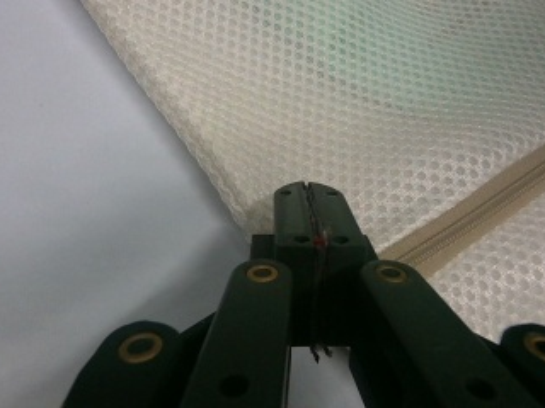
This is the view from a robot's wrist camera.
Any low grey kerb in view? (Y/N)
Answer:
N
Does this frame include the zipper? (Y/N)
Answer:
Y
